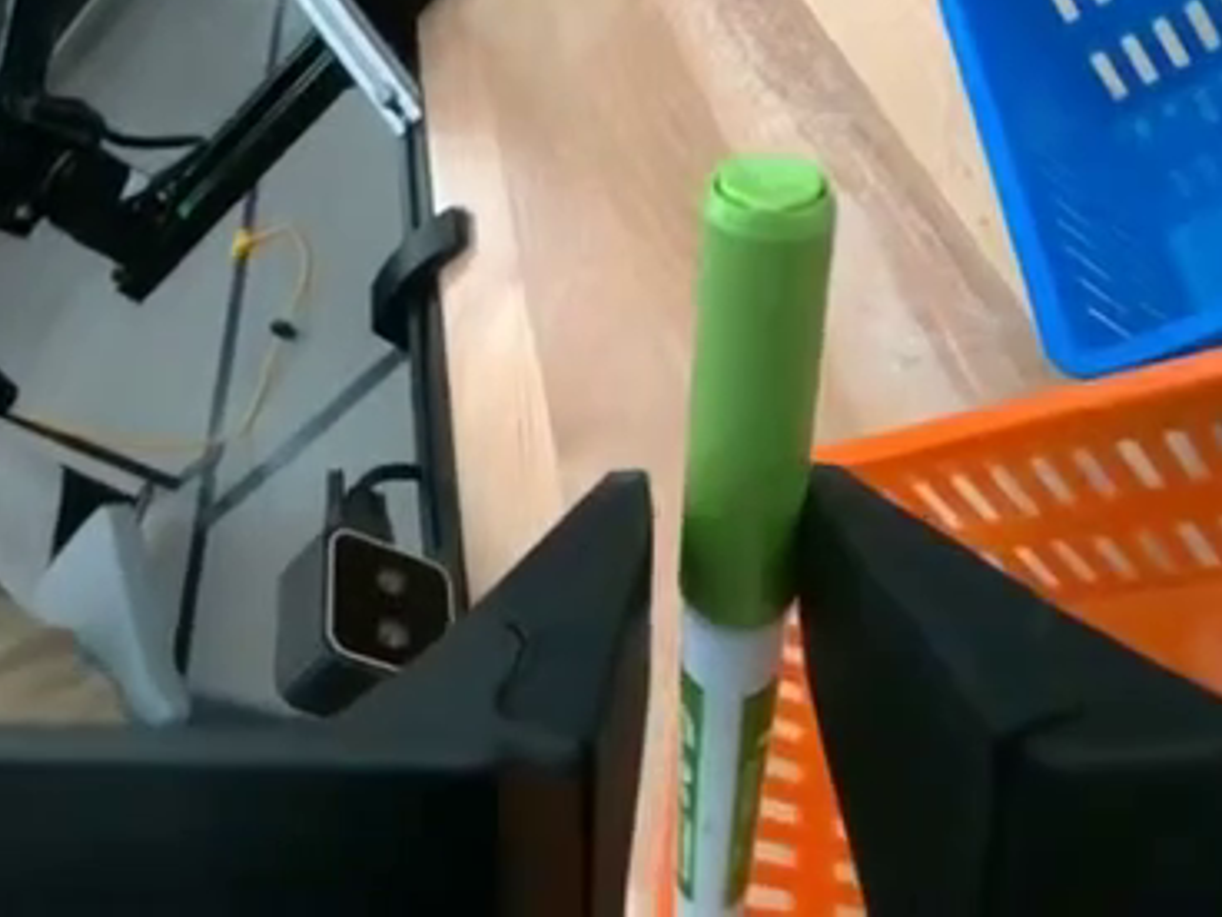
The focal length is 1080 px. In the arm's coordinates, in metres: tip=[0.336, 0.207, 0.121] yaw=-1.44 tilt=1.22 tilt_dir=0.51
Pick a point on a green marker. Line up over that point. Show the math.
Green marker: pixel (755, 353)
Spot straight below the gripper: (1209, 784)
Gap right in the image ~ 0.020 m (measured parallel to the ground, though from here the point appears left of the landing spot)
Gap up in the image ~ -0.001 m
Image right, in the arm's axes = (cos(yaw), sin(yaw)) = (cos(-1.44), sin(-1.44)) = (0.130, -0.991)
Image up, in the arm's axes = (-sin(yaw), cos(yaw)) = (0.991, 0.130)
Move = gap right * image right + gap up * image up = 0.020 * (0.130, -0.991) + (-0.001) * (0.991, 0.130) = (0.002, -0.020) m
New position = tip + move = (0.336, 0.207) + (0.002, -0.020) = (0.338, 0.187) m
Length of the move = sqrt(0.002**2 + (-0.020)**2) = 0.02010 m
Already lined up (within 0.02 m)? 0.02010 >= 0.02, so no
